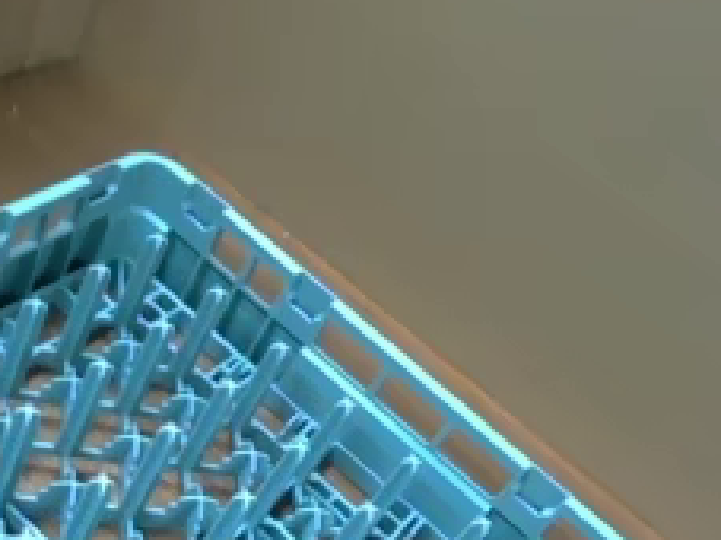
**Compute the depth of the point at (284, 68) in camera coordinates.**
About 79 cm from the camera.

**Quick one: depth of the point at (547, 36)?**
Approximately 68 cm.

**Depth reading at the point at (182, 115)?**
86 cm or so.

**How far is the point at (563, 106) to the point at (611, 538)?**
About 28 cm.

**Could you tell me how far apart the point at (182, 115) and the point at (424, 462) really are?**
They're about 37 cm apart.

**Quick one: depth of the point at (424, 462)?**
It's 66 cm away.

